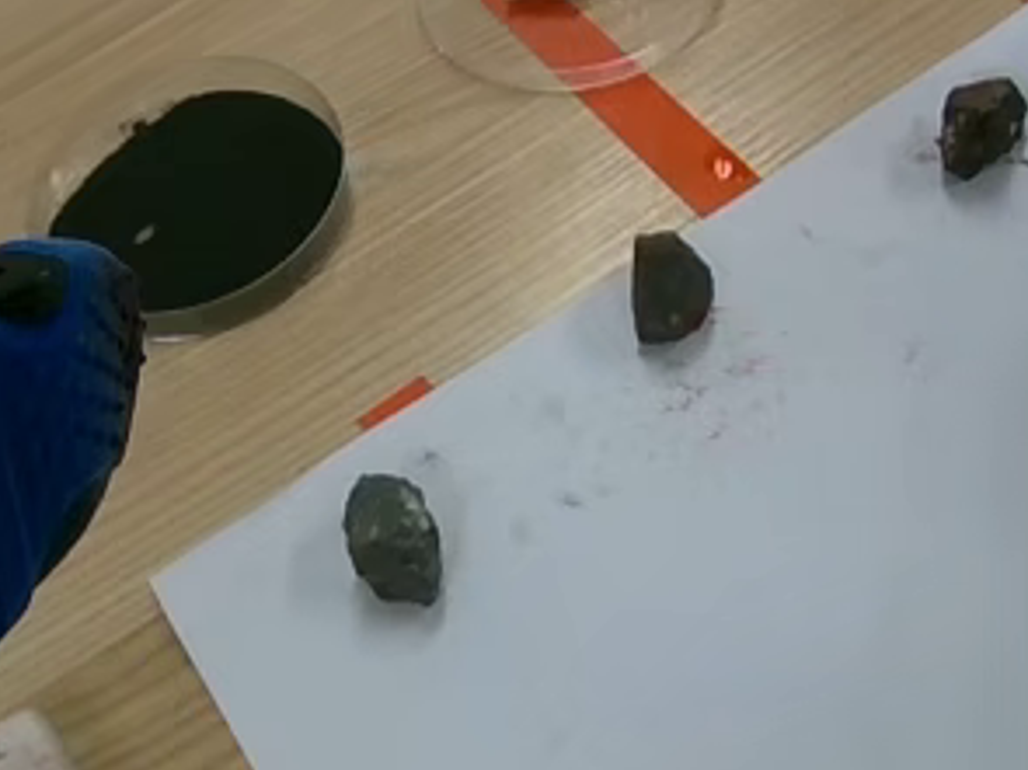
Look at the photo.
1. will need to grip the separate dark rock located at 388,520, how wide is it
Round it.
2 cm
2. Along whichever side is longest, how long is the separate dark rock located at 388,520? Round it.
3 cm
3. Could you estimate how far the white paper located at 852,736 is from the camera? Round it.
28 cm
